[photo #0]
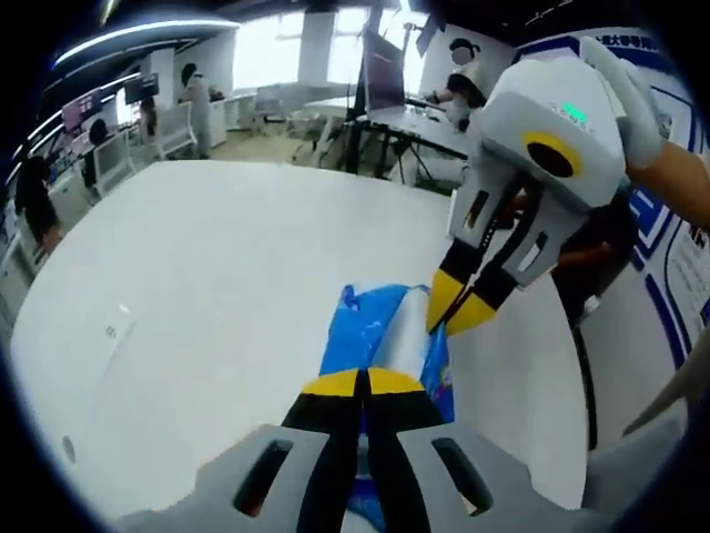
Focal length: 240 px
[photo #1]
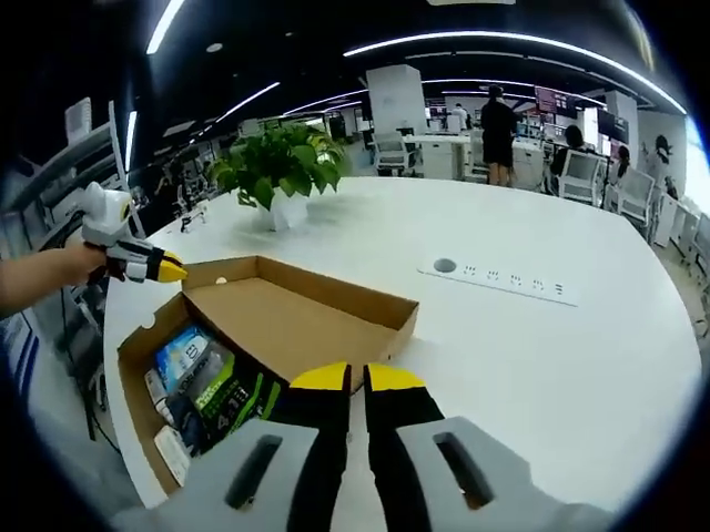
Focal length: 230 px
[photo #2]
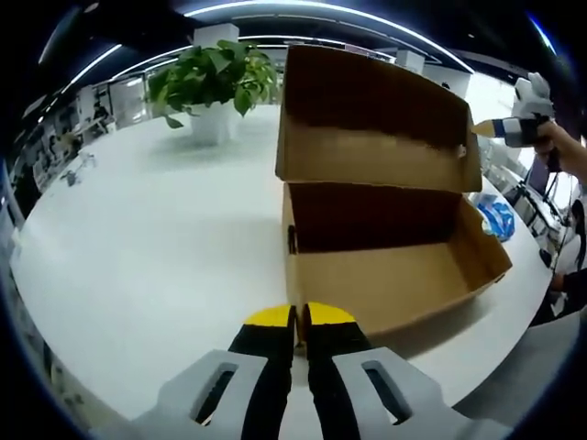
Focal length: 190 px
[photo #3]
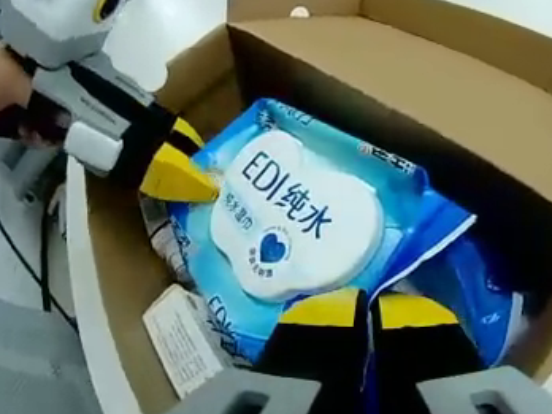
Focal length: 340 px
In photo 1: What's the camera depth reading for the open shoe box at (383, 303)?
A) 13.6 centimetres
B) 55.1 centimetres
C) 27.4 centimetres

C

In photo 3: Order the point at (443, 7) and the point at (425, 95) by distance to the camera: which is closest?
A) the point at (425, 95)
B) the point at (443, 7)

A

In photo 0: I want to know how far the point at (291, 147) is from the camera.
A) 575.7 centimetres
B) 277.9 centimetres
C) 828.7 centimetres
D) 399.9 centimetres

B

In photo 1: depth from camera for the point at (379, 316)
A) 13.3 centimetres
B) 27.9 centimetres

B

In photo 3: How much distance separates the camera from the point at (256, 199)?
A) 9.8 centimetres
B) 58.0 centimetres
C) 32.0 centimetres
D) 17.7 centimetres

D

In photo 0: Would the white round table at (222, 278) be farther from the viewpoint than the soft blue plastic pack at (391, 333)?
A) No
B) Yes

B

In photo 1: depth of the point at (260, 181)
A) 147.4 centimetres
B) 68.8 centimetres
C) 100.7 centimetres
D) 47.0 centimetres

D

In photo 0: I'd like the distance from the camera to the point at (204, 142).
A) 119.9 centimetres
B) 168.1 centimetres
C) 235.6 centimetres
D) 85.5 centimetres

C

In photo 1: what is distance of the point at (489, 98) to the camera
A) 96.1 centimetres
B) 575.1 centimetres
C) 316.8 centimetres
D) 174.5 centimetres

D

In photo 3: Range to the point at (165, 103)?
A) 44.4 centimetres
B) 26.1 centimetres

B

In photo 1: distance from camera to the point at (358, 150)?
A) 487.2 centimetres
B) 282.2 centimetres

A

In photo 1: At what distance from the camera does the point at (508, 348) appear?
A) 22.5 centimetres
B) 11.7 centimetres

A

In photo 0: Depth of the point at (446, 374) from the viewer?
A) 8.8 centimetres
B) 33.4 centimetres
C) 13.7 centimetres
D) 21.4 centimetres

C

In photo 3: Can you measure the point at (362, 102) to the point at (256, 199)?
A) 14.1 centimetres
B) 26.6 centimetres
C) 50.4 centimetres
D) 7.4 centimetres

D

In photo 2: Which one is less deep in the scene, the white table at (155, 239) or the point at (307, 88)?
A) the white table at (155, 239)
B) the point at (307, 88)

B

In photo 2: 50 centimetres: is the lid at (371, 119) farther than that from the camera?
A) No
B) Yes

A

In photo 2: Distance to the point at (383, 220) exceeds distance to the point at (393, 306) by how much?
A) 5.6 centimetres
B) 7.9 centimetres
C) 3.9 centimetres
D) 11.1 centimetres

A

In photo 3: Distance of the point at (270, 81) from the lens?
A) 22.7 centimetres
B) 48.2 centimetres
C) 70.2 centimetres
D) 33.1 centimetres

A

